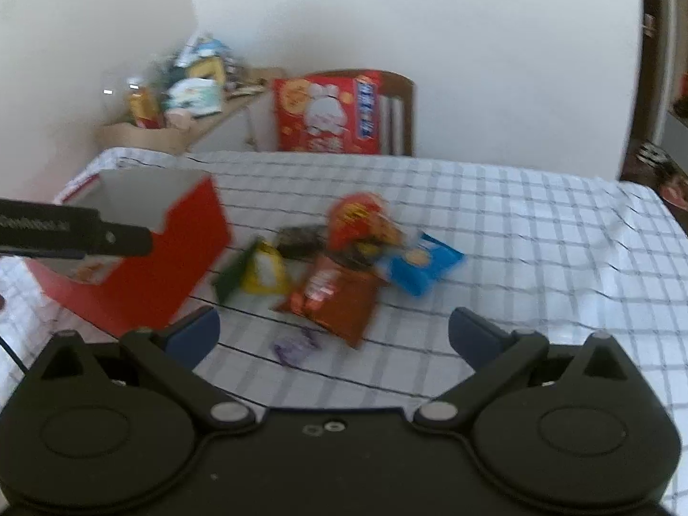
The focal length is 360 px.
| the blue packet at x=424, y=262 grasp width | 4.7 cm |
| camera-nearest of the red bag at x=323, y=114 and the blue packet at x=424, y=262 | the blue packet |
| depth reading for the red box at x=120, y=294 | 29.6 cm |
